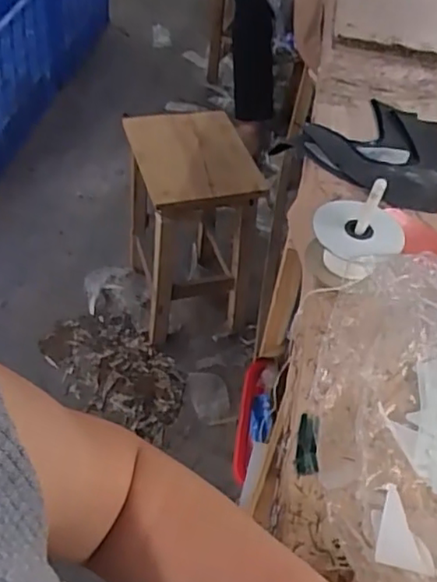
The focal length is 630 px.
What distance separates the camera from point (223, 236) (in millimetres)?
1747

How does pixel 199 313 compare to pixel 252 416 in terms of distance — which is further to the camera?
pixel 199 313

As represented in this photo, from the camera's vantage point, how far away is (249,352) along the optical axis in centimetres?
148.5

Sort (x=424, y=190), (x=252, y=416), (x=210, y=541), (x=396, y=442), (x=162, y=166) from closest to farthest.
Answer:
1. (x=210, y=541)
2. (x=396, y=442)
3. (x=424, y=190)
4. (x=252, y=416)
5. (x=162, y=166)

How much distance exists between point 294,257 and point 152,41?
1.93 m

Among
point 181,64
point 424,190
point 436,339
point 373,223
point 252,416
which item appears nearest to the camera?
point 436,339

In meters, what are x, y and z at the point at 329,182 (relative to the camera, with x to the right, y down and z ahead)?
(0.134, -0.131, 0.759)

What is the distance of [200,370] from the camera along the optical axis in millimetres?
1430

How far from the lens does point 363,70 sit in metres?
0.95

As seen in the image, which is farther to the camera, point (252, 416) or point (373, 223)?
point (252, 416)

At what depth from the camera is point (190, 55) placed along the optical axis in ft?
8.32

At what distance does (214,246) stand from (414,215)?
93.9 centimetres

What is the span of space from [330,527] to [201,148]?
1.00 m

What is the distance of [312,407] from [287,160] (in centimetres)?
140.5

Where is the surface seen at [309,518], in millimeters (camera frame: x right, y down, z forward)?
(69, 171, 468)

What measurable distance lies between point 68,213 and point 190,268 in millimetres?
413

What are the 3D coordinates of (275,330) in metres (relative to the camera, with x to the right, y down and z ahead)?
(0.101, 0.071, 1.114)

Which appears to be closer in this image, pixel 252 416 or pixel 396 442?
pixel 396 442

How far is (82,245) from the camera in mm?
1766

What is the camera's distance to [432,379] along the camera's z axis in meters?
0.56

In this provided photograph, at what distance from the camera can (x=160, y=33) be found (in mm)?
2628

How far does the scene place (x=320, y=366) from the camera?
55.4cm

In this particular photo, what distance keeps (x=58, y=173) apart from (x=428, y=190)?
142.4 cm
